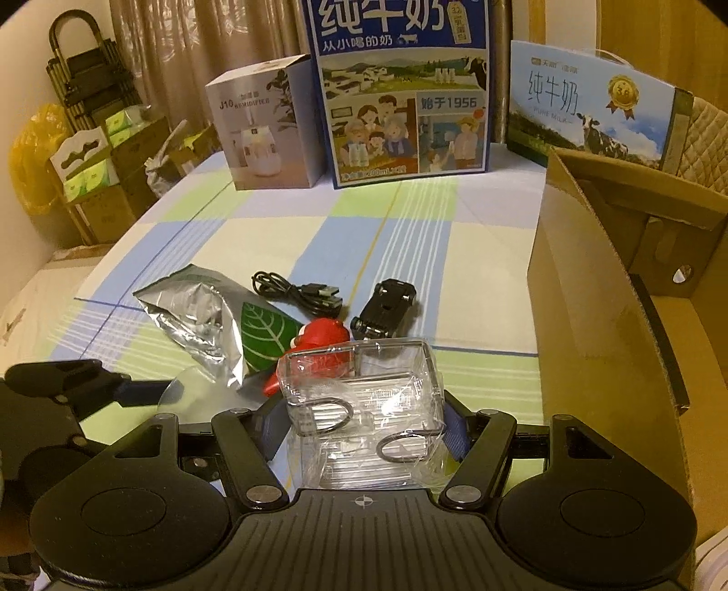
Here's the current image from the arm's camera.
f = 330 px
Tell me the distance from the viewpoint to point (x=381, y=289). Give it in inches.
About 10.7 inches.

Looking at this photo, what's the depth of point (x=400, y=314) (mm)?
Approximately 252 millimeters.

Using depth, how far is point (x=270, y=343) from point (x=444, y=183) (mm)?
It comes to 320 millimeters.

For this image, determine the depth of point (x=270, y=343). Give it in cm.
The camera is 23.9 centimeters from point (x=270, y=343).

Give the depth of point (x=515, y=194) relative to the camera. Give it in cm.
It's about 39.2 centimeters away.

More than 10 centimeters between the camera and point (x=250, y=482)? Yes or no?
no

